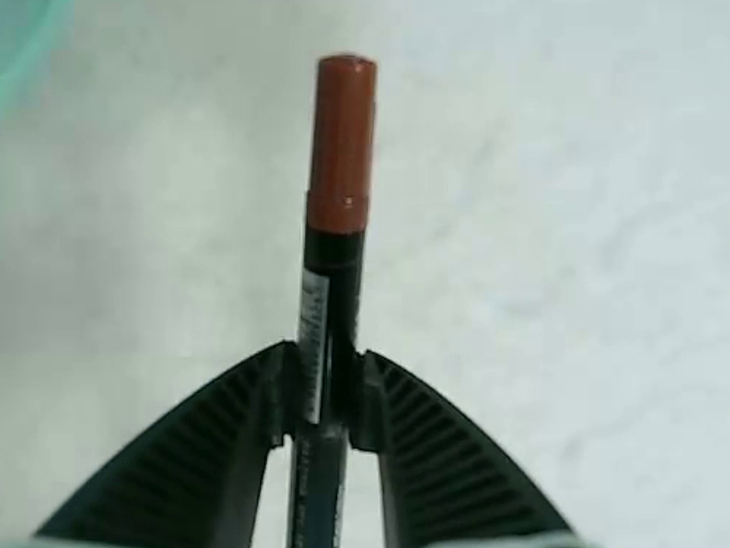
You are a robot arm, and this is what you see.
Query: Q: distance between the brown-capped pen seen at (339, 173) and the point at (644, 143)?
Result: About 131 millimeters.
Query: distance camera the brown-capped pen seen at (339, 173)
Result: About 110 millimeters.
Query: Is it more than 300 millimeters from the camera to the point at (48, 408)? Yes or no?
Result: No.
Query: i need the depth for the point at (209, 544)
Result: About 83 millimeters.
